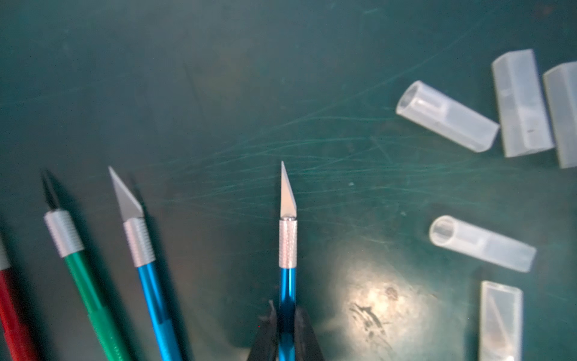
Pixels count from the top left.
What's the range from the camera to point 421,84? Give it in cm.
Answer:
8.2
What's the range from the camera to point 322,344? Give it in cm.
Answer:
9.3
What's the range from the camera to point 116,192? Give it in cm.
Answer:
9.6
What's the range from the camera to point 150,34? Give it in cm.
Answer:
9.3
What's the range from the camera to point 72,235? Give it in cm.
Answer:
9.4
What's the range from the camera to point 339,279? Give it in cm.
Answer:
9.2
